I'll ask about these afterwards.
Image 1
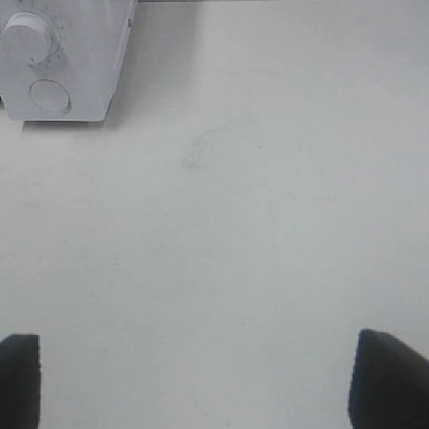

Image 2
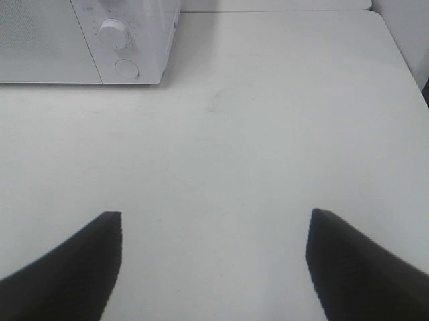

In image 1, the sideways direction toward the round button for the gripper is left.
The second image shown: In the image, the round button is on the left.
